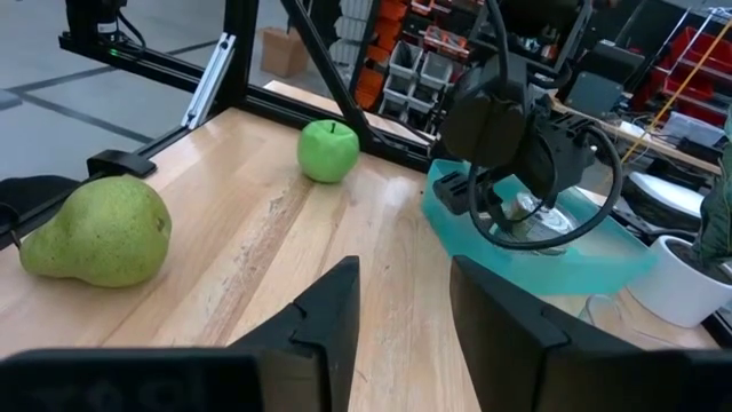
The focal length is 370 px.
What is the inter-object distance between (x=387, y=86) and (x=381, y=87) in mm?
177

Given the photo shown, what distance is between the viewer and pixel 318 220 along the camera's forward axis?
1.388 feet

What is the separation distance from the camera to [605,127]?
1.90m

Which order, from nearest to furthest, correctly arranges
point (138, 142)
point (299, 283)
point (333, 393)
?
point (333, 393) < point (299, 283) < point (138, 142)

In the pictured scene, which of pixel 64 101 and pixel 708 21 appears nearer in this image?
pixel 64 101

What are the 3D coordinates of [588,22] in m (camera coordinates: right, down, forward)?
(0.177, -0.149, 0.294)

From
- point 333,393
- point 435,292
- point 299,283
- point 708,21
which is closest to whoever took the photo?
point 333,393

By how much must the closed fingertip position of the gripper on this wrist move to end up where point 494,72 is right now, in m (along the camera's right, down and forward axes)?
(0.086, -0.122, 0.173)

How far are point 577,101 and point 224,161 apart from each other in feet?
6.73

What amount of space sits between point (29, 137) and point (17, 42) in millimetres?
1240

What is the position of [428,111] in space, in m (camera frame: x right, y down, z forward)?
(0.351, -0.561, 2.142)

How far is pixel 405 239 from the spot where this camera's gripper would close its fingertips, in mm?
335

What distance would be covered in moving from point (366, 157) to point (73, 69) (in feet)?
8.61

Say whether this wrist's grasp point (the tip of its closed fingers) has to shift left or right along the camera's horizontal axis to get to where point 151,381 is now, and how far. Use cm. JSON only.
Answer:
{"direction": "left", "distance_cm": 3.2}

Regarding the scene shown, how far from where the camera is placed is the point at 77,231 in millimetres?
242

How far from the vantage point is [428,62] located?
6.809ft

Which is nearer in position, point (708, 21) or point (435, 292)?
point (435, 292)

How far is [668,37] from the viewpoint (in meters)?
3.68

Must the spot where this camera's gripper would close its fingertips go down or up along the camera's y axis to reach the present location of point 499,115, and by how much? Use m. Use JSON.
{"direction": "up", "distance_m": 0.089}

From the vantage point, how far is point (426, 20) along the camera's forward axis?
212.6 centimetres

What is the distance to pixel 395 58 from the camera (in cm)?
205.1

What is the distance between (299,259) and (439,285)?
0.492 feet

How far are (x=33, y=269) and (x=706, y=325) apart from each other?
716 mm

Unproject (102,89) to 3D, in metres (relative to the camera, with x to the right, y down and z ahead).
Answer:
(-1.593, -0.714, 2.204)

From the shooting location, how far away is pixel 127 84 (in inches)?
92.72

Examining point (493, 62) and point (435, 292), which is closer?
point (493, 62)

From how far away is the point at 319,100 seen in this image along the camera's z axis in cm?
70.0
